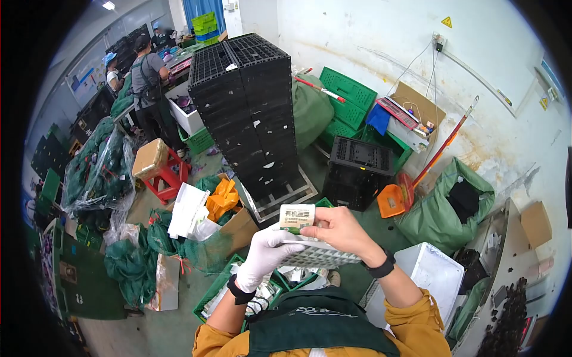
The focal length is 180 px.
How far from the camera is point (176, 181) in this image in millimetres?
1391

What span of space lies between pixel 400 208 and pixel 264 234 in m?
1.600

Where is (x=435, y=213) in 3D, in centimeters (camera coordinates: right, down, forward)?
(97.9, 18.9, 107.1)

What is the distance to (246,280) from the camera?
287 mm

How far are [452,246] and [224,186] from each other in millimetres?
1677

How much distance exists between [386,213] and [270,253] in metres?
1.484

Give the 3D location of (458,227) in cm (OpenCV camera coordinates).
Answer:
(109.8, 28.0, 91.0)

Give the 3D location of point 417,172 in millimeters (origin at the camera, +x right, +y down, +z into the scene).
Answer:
(1111, -153, 1518)

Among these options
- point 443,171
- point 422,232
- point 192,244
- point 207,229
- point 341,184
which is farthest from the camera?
point 341,184

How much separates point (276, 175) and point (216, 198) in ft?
1.451

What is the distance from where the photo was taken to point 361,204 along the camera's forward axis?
5.164 ft

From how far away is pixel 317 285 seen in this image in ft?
3.808

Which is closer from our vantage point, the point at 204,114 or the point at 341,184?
the point at 204,114

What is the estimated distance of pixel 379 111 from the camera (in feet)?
3.679

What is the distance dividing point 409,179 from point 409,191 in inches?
4.72

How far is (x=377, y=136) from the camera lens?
1.648m

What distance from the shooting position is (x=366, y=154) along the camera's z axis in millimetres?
1087

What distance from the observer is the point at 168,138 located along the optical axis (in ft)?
5.884

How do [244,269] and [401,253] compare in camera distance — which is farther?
[401,253]

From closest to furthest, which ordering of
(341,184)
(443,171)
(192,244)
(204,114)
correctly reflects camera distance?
1. (204,114)
2. (192,244)
3. (443,171)
4. (341,184)

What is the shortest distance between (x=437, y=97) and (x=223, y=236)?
5.166 ft

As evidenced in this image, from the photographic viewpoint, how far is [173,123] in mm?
1674

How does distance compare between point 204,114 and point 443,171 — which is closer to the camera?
point 204,114
